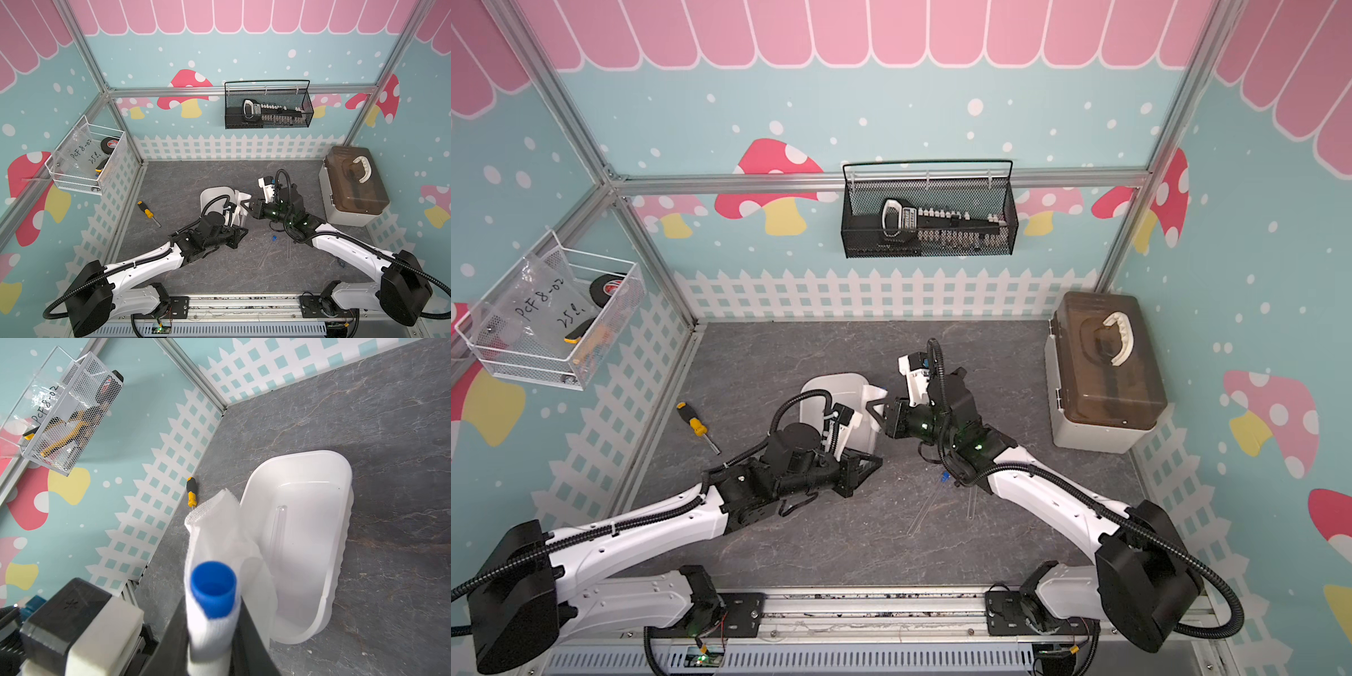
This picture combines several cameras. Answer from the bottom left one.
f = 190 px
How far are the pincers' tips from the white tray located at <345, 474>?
24.0 cm
